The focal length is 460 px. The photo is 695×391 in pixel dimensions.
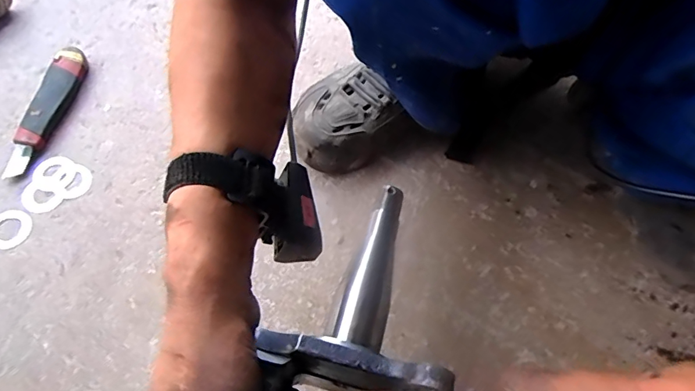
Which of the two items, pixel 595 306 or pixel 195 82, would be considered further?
pixel 595 306

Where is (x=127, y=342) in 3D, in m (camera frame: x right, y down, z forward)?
(-0.201, 0.135, 0.410)

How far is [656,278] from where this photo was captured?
1.574 ft

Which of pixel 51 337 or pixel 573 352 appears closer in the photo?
pixel 51 337

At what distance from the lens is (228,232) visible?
0.264 m

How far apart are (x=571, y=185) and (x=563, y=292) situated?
13.3 cm

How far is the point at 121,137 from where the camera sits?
1.654ft

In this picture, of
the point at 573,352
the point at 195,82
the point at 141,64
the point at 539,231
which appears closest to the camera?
the point at 195,82

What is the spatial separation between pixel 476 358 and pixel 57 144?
1.616 feet

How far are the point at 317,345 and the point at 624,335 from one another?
34.9cm

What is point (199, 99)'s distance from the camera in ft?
0.904

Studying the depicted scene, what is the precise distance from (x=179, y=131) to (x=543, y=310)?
1.251ft

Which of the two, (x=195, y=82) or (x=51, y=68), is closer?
(x=195, y=82)

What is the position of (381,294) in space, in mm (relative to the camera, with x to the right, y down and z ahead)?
(23, 69, 318)

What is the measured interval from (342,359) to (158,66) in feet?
1.492

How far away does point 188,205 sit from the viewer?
0.849ft

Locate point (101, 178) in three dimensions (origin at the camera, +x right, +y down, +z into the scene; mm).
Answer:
(-263, -18, 481)

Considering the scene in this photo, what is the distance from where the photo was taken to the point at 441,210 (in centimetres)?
50.1

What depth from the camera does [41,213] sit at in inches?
18.01

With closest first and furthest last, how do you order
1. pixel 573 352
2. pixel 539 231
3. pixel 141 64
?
pixel 573 352
pixel 539 231
pixel 141 64

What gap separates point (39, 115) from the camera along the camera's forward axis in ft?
1.611

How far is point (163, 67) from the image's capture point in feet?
1.831

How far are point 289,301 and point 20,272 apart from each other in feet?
0.856
